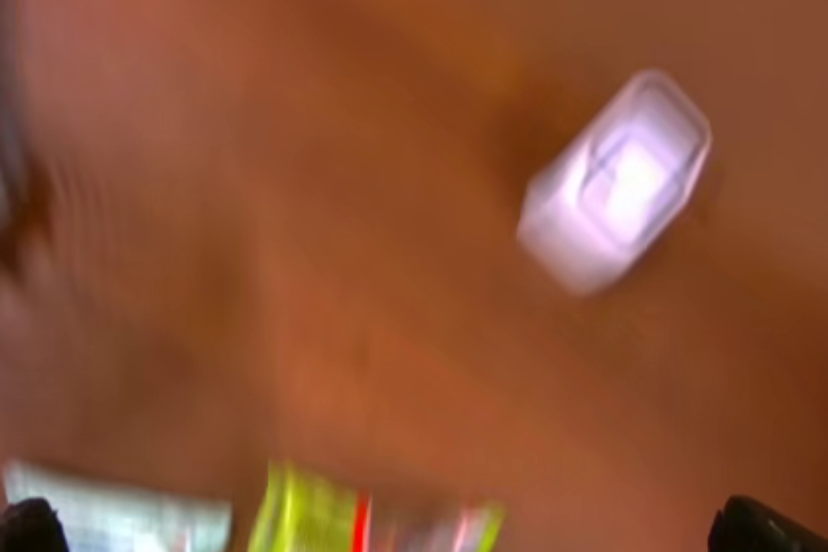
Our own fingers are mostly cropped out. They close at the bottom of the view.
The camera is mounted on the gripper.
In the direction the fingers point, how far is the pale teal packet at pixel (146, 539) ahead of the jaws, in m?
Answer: I'd say 0.220 metres.
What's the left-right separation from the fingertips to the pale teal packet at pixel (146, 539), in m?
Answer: Roughly 0.154 metres left.
